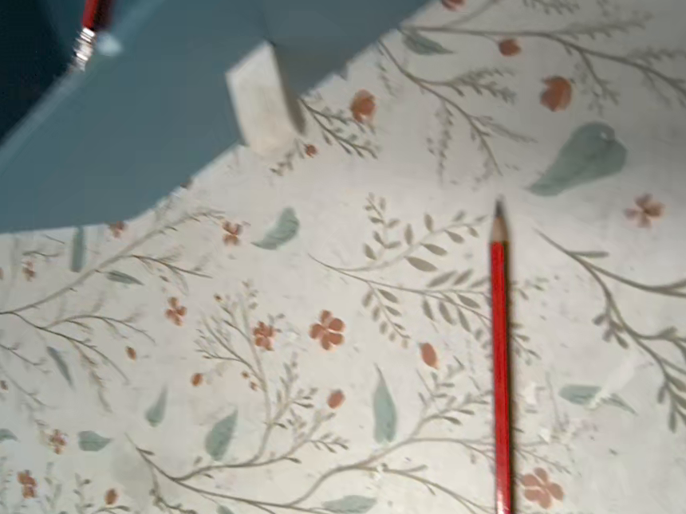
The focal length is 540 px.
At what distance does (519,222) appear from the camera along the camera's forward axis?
0.667 feet

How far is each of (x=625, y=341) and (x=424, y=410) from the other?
3.18 inches

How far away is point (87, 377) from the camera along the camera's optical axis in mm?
325

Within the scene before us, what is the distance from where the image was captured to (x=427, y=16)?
0.219 m

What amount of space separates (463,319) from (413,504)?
3.07 inches

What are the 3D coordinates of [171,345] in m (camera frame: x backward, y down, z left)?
(-0.292, 0.045, 0.094)

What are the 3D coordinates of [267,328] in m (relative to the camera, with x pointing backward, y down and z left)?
(-0.260, 0.033, 0.037)

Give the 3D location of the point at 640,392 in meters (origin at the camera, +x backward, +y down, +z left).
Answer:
(-0.184, 0.044, -0.103)

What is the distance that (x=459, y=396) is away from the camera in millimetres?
215

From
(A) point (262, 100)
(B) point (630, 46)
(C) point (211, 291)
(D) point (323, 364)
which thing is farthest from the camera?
(C) point (211, 291)

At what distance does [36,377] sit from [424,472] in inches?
10.56

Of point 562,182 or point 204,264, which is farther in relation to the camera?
point 204,264

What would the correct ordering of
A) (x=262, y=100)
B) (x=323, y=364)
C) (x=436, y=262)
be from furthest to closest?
(x=323, y=364), (x=436, y=262), (x=262, y=100)

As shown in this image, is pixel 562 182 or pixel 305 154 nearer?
pixel 562 182

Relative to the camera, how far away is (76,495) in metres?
0.334

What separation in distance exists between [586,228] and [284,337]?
0.457 feet

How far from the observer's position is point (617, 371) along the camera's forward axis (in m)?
0.188

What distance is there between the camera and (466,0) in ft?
0.694

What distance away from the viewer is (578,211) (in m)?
0.193

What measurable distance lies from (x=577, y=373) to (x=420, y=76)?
0.124m

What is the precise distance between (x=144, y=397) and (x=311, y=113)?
6.95 inches

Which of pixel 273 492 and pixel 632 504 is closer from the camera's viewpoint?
pixel 632 504

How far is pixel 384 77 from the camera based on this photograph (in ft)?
0.750
